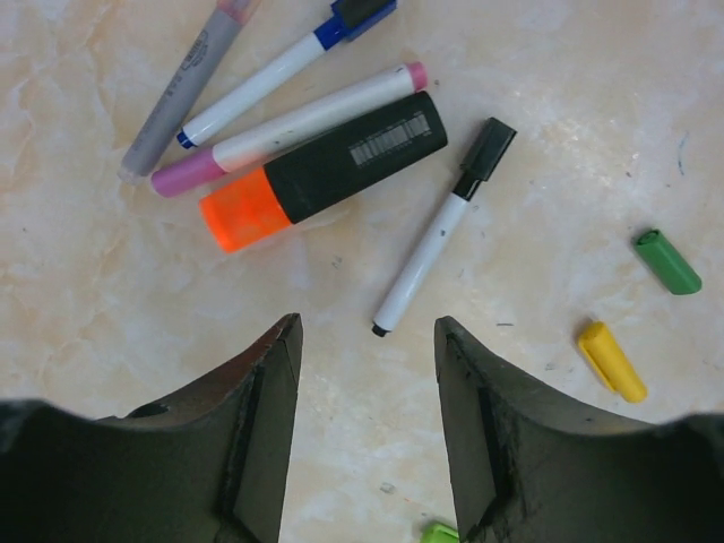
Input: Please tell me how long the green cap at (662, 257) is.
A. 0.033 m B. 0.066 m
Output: A
